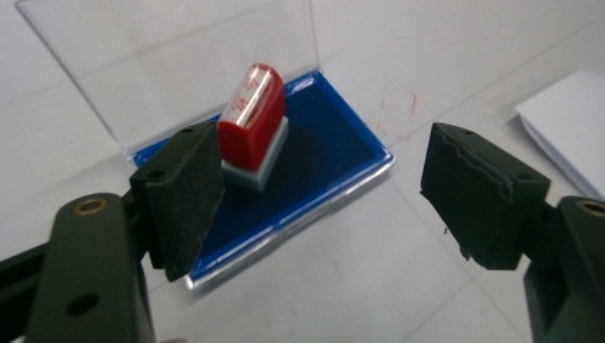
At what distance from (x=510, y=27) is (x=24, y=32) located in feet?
1.309

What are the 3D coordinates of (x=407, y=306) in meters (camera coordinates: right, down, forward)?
(0.056, 0.073, 0.166)

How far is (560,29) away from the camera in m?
0.275

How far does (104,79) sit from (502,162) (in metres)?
0.248

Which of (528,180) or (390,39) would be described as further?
(390,39)

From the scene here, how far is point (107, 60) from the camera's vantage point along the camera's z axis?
22.9 cm

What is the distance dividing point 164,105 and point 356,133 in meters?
0.133

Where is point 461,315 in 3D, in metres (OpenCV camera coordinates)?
(0.086, 0.077, 0.166)

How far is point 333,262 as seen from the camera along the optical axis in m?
0.175

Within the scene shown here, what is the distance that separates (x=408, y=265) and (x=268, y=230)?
82 mm

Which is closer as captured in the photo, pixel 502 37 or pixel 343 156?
pixel 343 156

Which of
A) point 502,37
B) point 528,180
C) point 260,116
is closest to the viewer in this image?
point 528,180

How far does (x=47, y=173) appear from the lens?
187 mm

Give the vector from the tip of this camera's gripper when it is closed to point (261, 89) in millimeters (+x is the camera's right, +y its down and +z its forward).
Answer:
(-25, -36, 46)

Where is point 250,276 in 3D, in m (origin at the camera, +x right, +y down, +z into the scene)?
(-0.028, 0.057, 0.168)

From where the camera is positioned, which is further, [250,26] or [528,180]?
[250,26]

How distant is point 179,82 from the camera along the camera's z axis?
224 mm

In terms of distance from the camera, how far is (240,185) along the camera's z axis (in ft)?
0.577

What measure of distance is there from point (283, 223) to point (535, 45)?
27.0 cm

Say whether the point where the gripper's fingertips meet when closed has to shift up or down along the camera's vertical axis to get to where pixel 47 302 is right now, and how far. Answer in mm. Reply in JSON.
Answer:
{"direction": "down", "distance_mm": 26}

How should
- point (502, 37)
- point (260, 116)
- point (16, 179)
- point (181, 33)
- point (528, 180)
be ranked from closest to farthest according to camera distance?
point (528, 180), point (260, 116), point (16, 179), point (181, 33), point (502, 37)

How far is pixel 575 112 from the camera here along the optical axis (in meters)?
0.225

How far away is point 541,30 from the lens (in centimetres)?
27.3

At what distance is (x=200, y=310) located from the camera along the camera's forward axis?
0.159 metres

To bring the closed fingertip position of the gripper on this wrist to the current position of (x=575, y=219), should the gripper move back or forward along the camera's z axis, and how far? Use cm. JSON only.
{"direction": "back", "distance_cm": 4.0}

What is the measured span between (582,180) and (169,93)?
285 millimetres

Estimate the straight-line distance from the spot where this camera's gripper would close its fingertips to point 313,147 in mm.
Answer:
83
